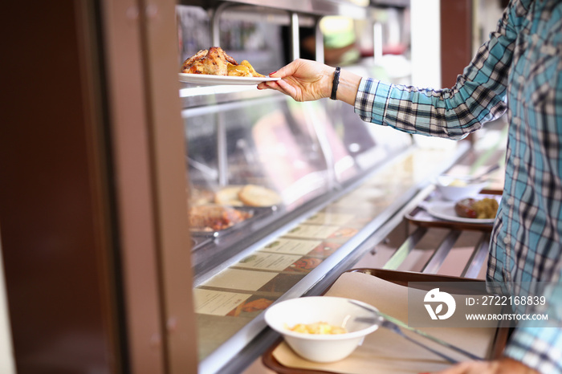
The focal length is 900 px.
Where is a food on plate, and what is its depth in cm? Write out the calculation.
Position in the image: (217, 64)
Opposite edges: (184, 61), (264, 75)
Size in the image = √((264 − 184)² + (75 − 61)²) = 81 px
Real size ≈ 15.7 cm
Depth = focal length × real size ÷ size in the image = 900 × 15.7 ÷ 81 = 174.4 cm
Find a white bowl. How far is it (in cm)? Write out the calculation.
Position in the image: (320, 314)
Opposite edges: (265, 319), (376, 329)
Size in the image = √((376 − 265)² + (329 − 319)²) = 111 px
Real size ≈ 18.8 cm
Depth = focal length × real size ÷ size in the image = 900 × 18.8 ÷ 111 = 152.4 cm
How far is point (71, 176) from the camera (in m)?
1.258
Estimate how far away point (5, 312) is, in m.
1.367
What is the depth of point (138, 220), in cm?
127.2
